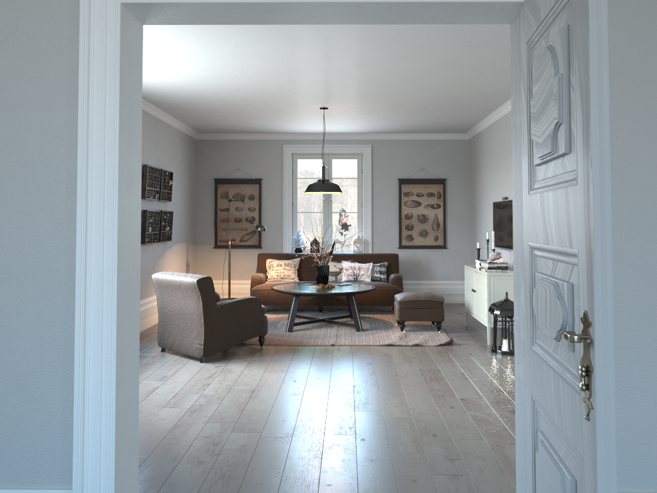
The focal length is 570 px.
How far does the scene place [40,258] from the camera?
2.04 meters

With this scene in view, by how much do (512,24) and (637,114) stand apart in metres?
0.56

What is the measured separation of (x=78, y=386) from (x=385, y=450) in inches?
74.2

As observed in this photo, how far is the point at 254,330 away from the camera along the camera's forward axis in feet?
18.7

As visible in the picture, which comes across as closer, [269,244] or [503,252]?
[503,252]

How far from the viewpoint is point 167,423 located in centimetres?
372

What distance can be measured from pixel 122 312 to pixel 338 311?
245 inches

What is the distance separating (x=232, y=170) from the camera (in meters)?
9.25

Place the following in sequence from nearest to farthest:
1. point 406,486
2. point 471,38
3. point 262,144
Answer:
point 406,486 < point 471,38 < point 262,144

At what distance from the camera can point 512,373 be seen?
4.89 m

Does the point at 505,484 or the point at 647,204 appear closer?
the point at 647,204

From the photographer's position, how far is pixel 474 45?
4549mm

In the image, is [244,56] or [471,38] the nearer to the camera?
[471,38]

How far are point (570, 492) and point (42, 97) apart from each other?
82.7 inches

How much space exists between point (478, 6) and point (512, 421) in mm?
2728

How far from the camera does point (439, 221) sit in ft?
29.9

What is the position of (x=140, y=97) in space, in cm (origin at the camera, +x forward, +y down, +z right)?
(221, -56, -73)

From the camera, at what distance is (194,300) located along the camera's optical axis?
5308 millimetres

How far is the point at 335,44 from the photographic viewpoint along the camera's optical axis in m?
4.53

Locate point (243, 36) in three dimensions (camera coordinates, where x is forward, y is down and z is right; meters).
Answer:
(4.37, -1.58, -0.65)

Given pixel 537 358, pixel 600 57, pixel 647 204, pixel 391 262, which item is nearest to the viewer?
pixel 600 57

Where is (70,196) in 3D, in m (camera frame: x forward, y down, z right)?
(2.03, -0.16, -0.92)

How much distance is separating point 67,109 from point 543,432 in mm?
1959
